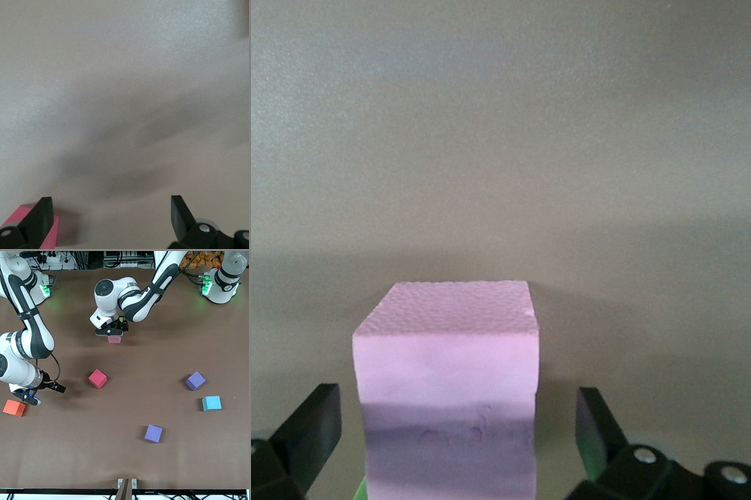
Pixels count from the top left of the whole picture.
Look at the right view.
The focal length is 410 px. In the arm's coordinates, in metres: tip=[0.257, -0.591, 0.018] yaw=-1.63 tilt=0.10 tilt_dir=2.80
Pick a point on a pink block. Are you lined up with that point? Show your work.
Pink block: at (448, 343)
Going straight down, the gripper lands at: (459, 407)
Offset right in the picture ≈ 0.001 m
Offset up in the picture ≈ 0.040 m
Picture right, in the arm's axes = (cos(yaw), sin(yaw)) = (cos(-1.63), sin(-1.63)) = (-0.059, -0.998)
Picture up, in the arm's axes = (-sin(yaw), cos(yaw)) = (0.998, -0.059)
Move = offset right × picture right + offset up × picture up = 0.001 × (-0.059, -0.998) + 0.040 × (0.998, -0.059) = (0.040, -0.003) m
New position = tip + move = (0.257, -0.591) + (0.040, -0.003) = (0.297, -0.594) m
Length of the move = √(0.040² + (-0.003)²) = 0.040 m
Lined up (within 0.02 m)? 0.040 ≥ 0.02, so no
